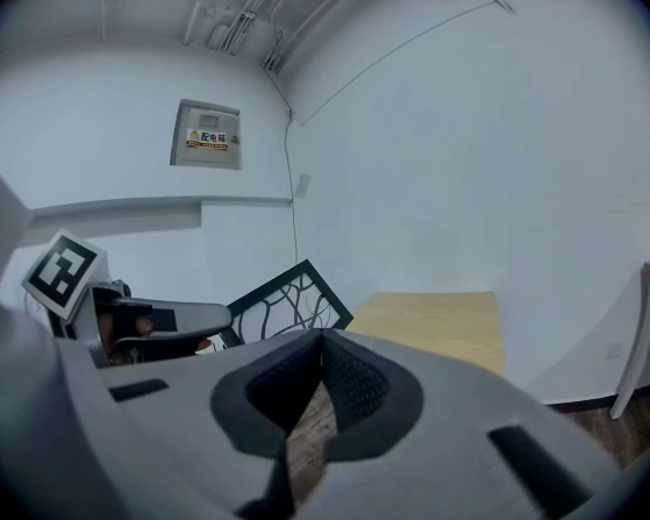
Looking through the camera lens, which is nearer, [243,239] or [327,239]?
[243,239]

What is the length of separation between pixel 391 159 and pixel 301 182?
0.695 meters

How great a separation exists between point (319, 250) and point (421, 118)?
106.4cm

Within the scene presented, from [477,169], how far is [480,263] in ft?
1.343

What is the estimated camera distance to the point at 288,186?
4.204 ft

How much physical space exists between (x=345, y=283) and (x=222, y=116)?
1.545 metres

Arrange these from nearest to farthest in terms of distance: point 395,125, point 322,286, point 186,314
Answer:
point 186,314 → point 322,286 → point 395,125

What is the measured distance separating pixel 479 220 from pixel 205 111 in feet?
5.957

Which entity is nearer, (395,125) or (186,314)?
(186,314)

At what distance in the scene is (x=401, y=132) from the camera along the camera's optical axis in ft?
2.459

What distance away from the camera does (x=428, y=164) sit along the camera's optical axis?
0.702m

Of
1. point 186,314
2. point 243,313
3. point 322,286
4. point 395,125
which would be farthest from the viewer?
point 395,125

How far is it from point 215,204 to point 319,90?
121.3 centimetres

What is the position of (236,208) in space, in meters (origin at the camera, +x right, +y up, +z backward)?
(-0.595, 0.337, -1.070)

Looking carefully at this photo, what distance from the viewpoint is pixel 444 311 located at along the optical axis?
585 mm

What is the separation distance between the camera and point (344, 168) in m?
1.045

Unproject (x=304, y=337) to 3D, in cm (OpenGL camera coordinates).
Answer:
(-1.2, -4.6, -9.9)

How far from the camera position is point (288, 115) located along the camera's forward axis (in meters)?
1.302

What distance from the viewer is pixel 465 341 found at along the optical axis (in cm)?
38.2

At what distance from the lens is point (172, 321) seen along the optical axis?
116 mm

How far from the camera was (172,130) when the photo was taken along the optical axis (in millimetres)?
729

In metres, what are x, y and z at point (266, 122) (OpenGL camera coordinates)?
(-0.486, 1.136, -1.169)

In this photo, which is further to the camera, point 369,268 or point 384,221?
point 369,268
